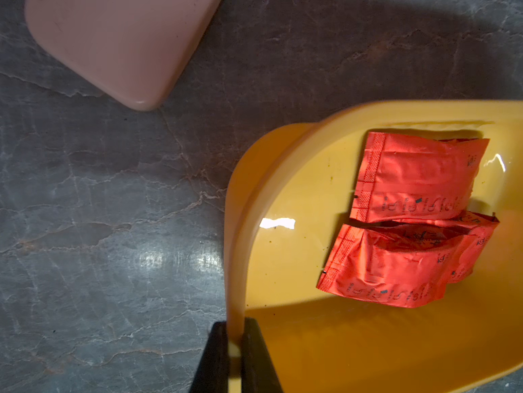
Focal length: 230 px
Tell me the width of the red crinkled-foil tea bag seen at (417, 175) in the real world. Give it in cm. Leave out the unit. 4.8
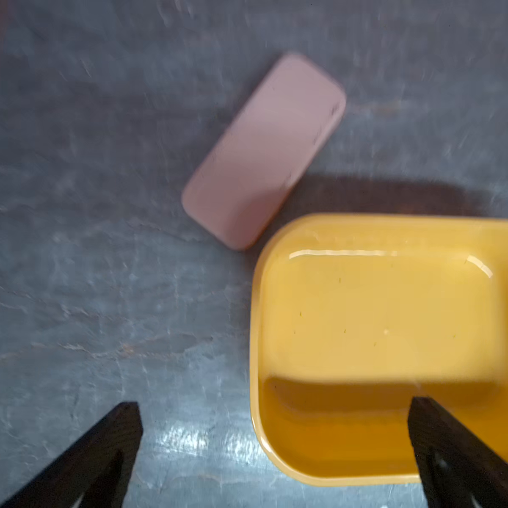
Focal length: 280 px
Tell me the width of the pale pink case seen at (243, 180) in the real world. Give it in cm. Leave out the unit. 6.8
